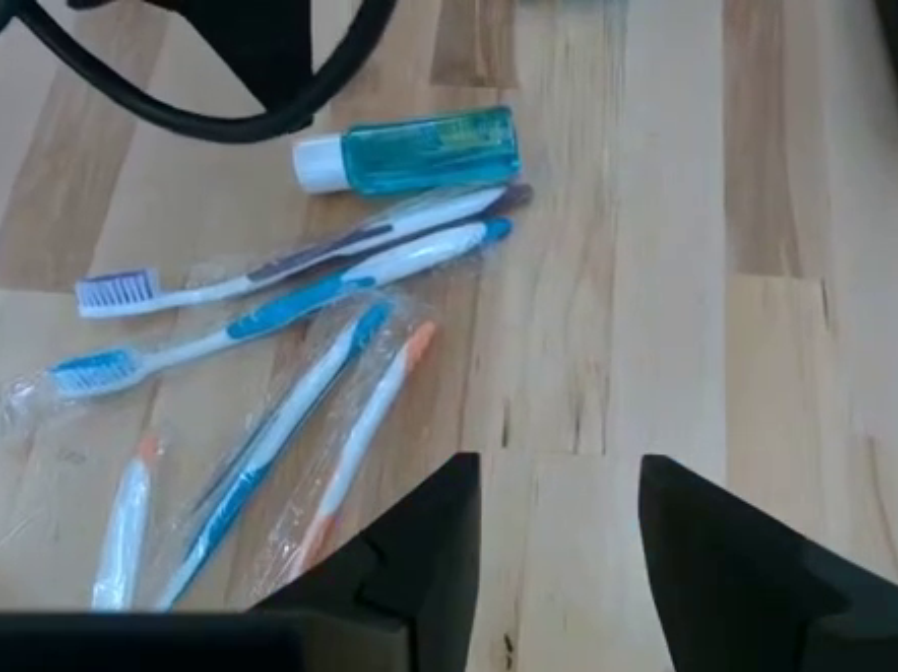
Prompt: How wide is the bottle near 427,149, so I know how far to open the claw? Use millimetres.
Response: around 29 mm

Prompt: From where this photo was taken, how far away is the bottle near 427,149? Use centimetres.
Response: around 26.7 cm

